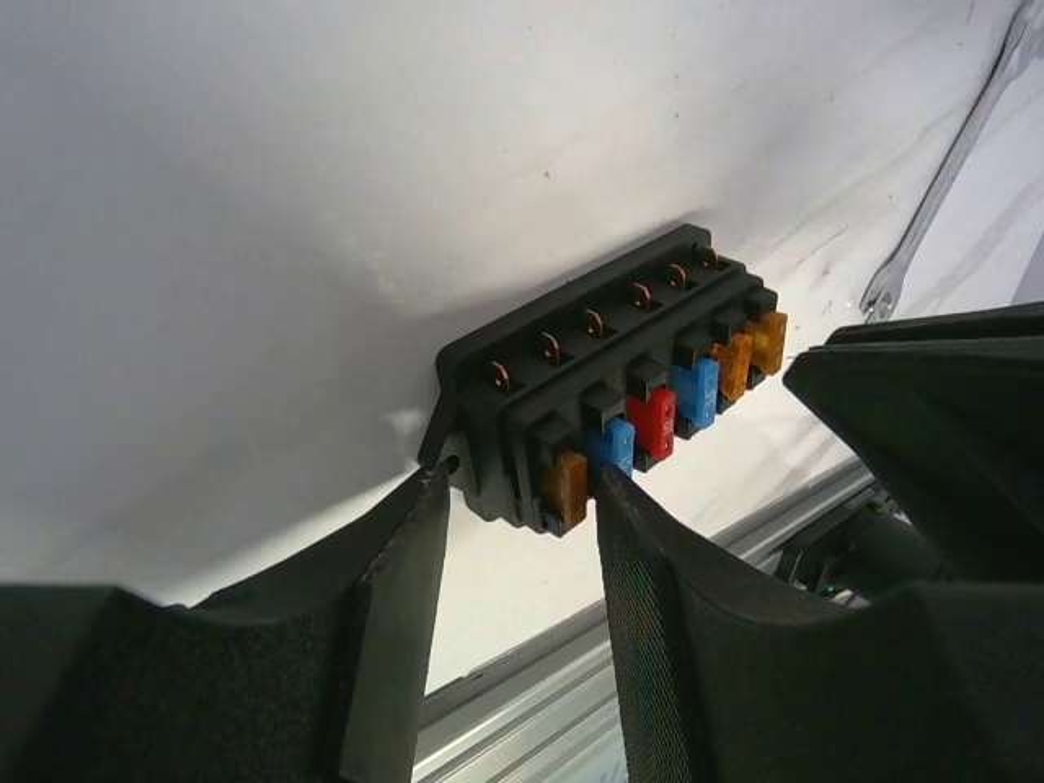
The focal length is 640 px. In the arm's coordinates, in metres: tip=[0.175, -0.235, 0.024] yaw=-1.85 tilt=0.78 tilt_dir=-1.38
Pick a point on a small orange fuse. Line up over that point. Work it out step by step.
Small orange fuse: pixel (734, 358)
Where the gripper would land: (495, 471)
Offset right in the image ≈ 0.069 m
Offset up in the image ≈ 0.013 m
Image right, in the arm's axes = (cos(yaw), sin(yaw)) = (cos(-1.85), sin(-1.85)) = (-0.276, -0.961)
Image up, in the arm's axes = (-sin(yaw), cos(yaw)) = (0.961, -0.276)
Move = offset right × image right + offset up × image up = 0.069 × (-0.276, -0.961) + 0.013 × (0.961, -0.276) = (-0.007, -0.070) m
Goal = tip + move = (0.175, -0.235) + (-0.007, -0.070) = (0.168, -0.305) m
Length of the move = √((-0.007)² + (-0.070)²) = 0.070 m
Lined up to begin with (within 0.02 m)? 0.070 ≥ 0.02, so no
